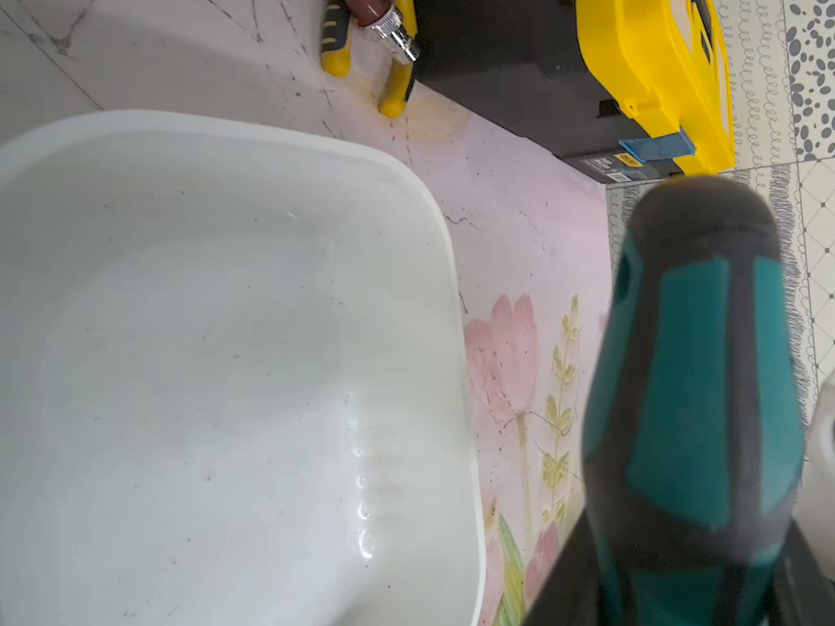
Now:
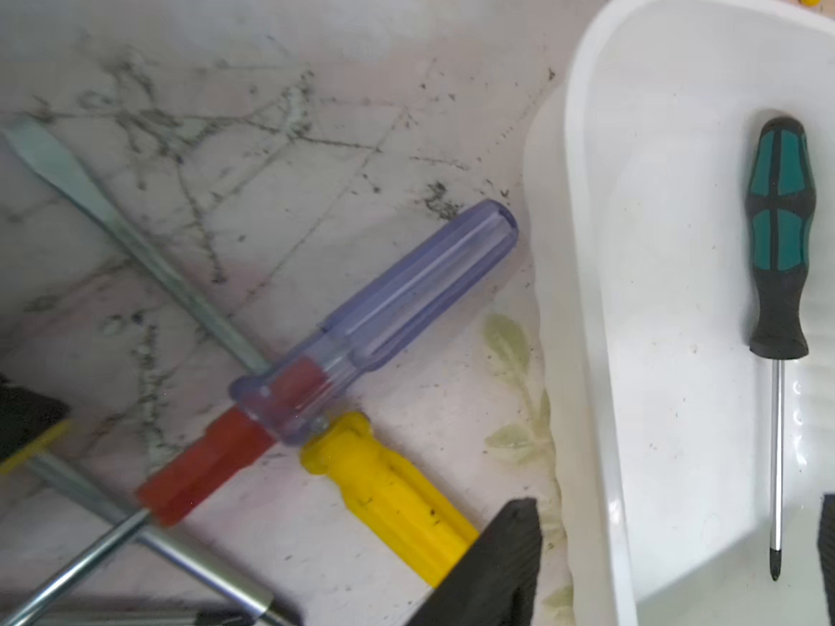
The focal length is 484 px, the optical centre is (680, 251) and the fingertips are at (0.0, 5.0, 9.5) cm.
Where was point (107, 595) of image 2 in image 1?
out of view
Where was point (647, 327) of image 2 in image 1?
[123, 468]
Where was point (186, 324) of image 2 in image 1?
out of view
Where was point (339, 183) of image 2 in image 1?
out of view
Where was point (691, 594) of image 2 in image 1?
out of view
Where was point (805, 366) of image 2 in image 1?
[369, 459]
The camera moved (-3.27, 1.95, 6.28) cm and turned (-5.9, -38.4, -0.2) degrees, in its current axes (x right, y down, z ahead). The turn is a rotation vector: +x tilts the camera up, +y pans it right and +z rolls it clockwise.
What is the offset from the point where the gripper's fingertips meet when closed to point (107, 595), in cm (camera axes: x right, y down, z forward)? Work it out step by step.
In image 1: out of view, so can't triangulate
Depth by eye ≈ 11.6 cm
Right of the camera ≈ -13.8 cm
Down from the camera ≈ 7.8 cm
Offset = (right, down, depth) - fingertips = (-13.8, 7.8, 11.6) - (0.0, 5.0, 9.5) = (-13.8, 2.8, 2.1) cm
Between the fingers? no
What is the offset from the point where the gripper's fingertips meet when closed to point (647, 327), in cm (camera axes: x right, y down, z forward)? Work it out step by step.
In image 1: (123, 468)
Lens distortion: small
With the camera's turn undone = (123, 468) rotated by (5.9, 38.4, 0.2) degrees = (595, 349)
Parallax in x = 595 - 647 = -52 px
Pixels from centre = 595 - 680 = -85 px
Depth = (focal length × move right - pixels from centre × move ahead) / parallax = (484 × (-3.27) - (-85) × 6.28) / (-52) = (-1582.68 - (-533.8)) / (-52) = -1048.88 / (-52) = 20.2 cm
Right of the camera ≈ -1.4 cm
Down from the camera ≈ 3.0 cm
Offset = (right, down, depth) - fingertips = (-1.4, 3.0, 20.2) - (0.0, 5.0, 9.5) = (-1.4, -2.0, 10.7) cm
Between the fingers? no
